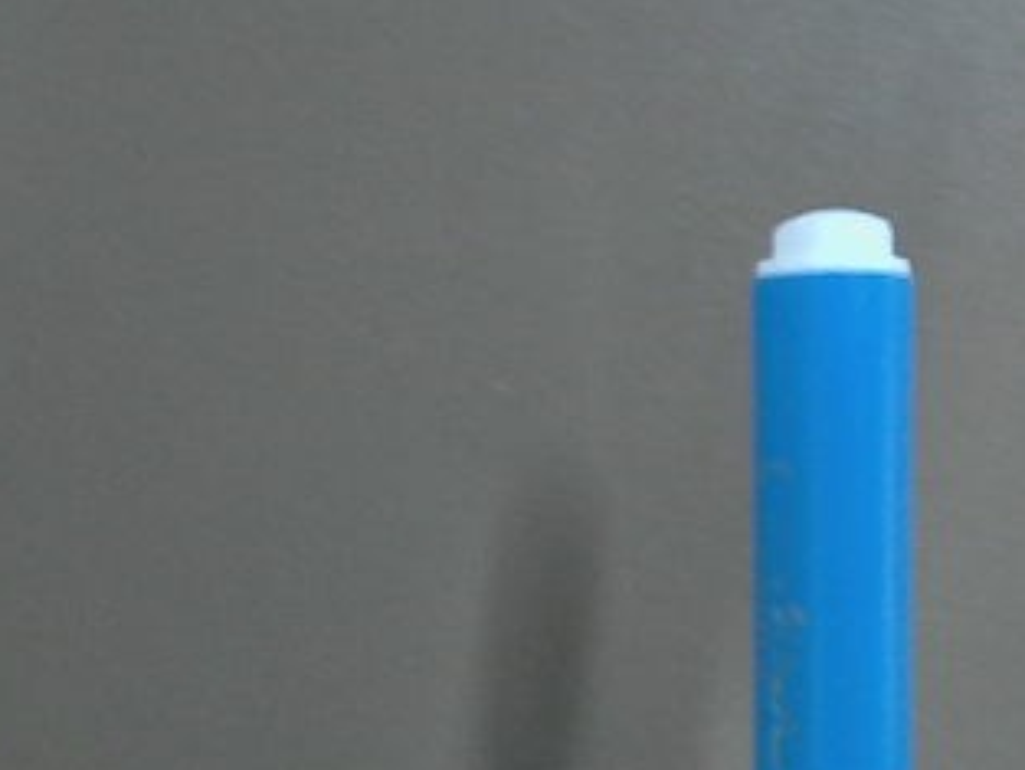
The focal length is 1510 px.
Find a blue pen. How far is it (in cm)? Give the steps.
Position in the image: (833, 283)
Edge pixels: (758, 693), (908, 693)
Size in pixels = 908 − 758 = 150 px
True size ≈ 1.4 cm
Depth = focal length × true size ÷ size in pixels = 1510 × 1.4 ÷ 150 = 14.1 cm
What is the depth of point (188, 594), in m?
0.222
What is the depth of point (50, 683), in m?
0.220
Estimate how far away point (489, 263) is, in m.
0.228
